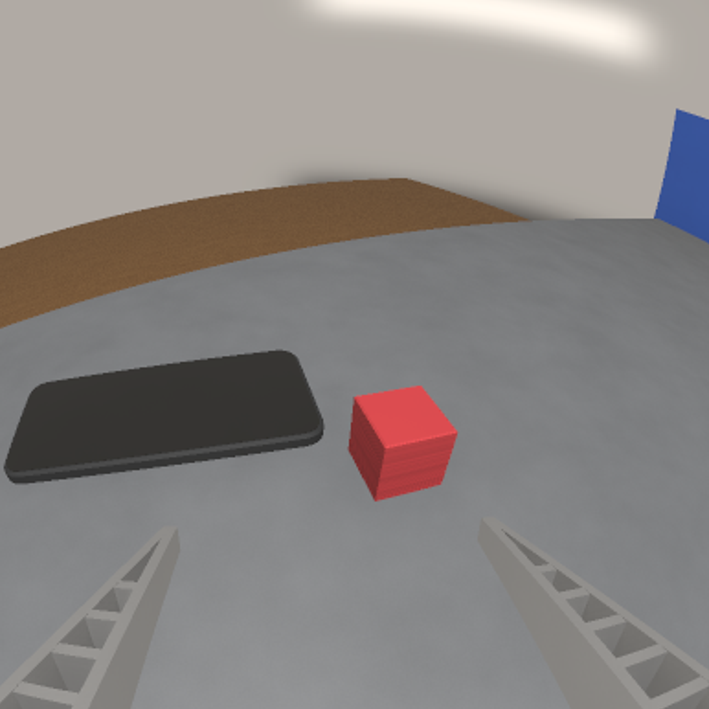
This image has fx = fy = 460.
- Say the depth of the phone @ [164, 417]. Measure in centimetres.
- around 20.4 cm
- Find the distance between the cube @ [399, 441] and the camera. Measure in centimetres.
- around 16.9 cm
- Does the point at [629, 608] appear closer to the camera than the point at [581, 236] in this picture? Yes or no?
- yes
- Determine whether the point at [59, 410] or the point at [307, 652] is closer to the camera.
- the point at [307, 652]
